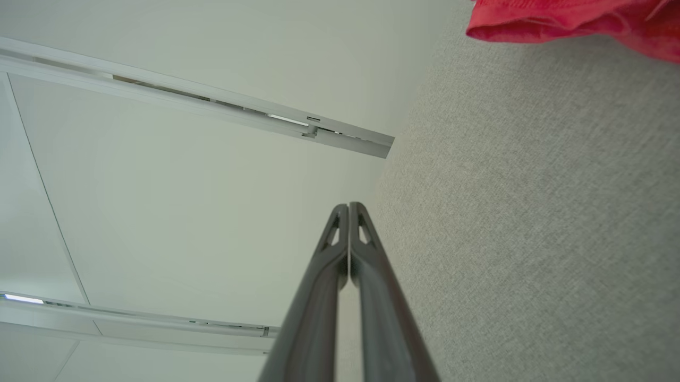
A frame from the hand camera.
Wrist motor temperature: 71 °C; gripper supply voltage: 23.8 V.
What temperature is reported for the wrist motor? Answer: The reported wrist motor temperature is 71 °C.
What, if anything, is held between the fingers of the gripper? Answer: The gripper is not holding anything.
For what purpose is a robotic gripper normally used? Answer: A robotic gripper is normally used for grasping and moving objects.
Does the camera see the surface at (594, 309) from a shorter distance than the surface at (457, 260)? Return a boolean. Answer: True
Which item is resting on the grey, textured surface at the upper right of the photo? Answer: A red piece of fabric.
